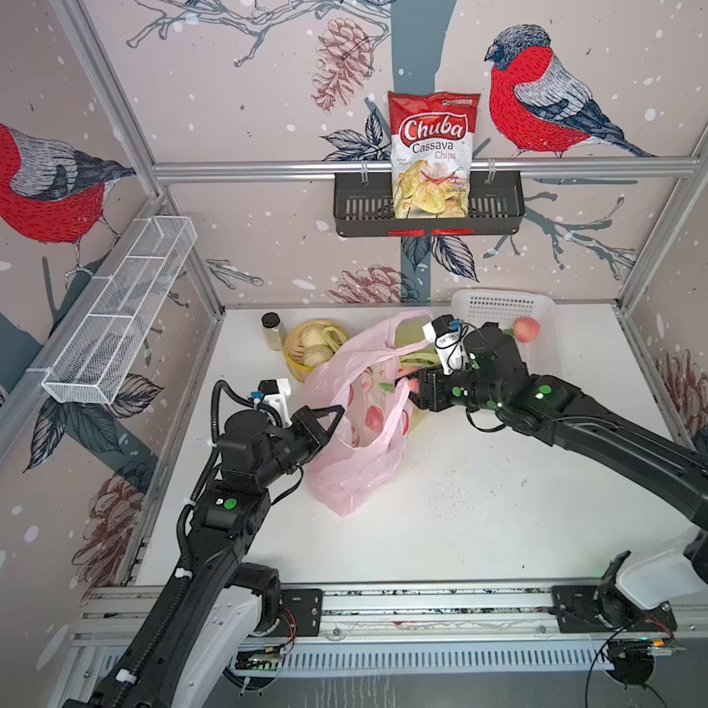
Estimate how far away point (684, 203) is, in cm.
100.4
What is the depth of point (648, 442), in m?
0.49
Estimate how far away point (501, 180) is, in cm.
94.6
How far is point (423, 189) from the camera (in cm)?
87.3
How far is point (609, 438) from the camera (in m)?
0.50
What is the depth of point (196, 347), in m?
1.19
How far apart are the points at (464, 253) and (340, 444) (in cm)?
68.5
